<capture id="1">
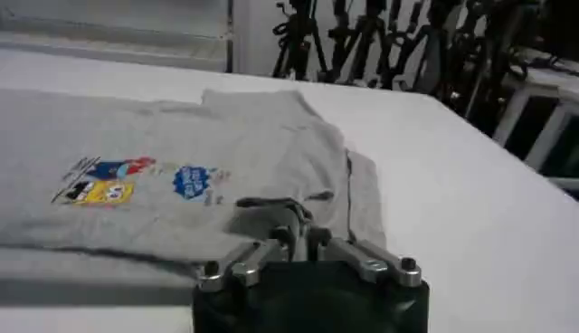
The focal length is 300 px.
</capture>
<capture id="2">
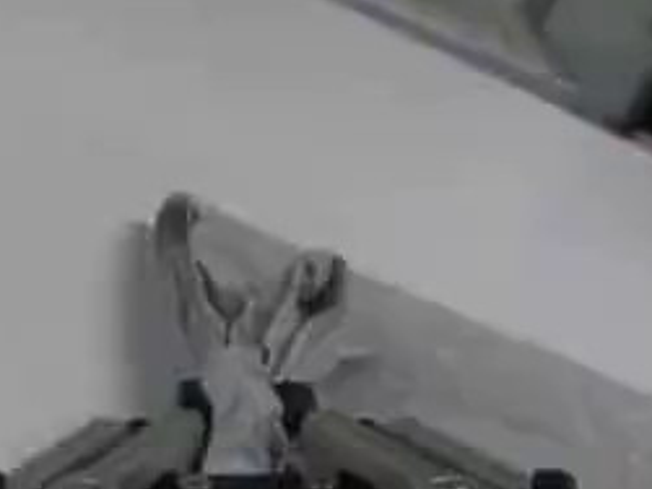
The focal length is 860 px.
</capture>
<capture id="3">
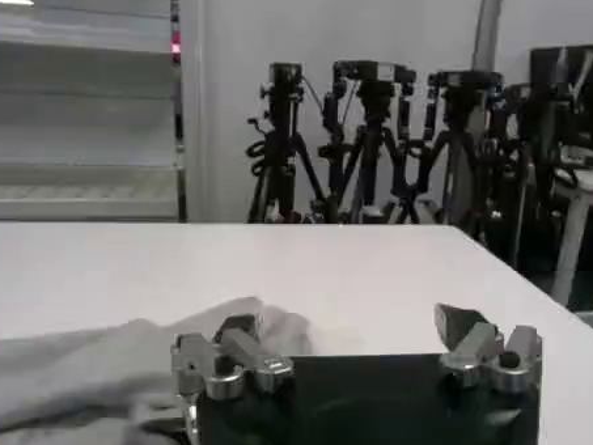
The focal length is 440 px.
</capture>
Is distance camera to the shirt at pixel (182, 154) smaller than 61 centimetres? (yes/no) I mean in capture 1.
Yes.
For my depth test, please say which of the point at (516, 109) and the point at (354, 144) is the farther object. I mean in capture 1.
point at (516, 109)
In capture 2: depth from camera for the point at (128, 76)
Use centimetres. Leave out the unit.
37.6
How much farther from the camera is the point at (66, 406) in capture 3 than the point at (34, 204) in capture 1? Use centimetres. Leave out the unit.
6.3
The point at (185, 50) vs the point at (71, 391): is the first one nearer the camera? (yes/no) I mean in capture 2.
No.
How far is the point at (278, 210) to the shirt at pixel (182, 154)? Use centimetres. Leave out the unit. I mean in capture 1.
15.1
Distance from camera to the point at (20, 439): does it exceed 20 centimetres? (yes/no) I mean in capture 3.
Yes.
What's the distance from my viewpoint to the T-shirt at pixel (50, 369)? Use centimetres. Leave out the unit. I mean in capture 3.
33.7
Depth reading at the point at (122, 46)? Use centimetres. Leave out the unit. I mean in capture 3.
97.9
